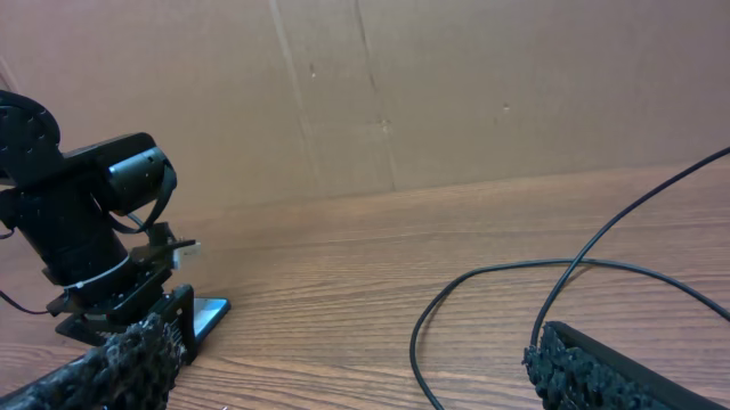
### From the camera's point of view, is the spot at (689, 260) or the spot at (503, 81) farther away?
The spot at (503, 81).

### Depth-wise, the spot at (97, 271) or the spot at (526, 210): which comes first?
The spot at (97, 271).

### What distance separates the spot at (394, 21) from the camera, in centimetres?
Around 54.3 cm.

